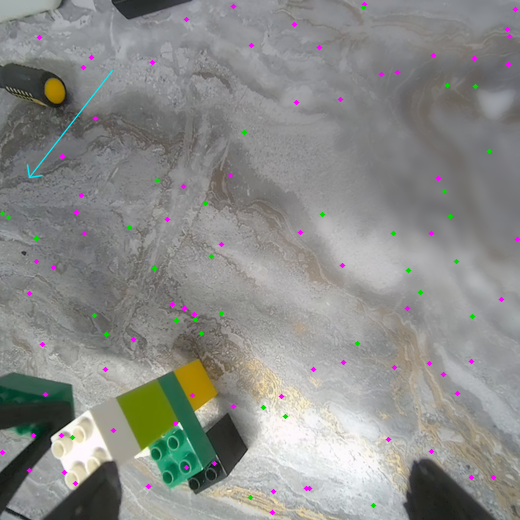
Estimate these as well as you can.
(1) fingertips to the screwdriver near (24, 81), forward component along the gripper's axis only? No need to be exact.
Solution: 27 centimetres
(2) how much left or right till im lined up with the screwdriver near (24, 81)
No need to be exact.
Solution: left 22 centimetres
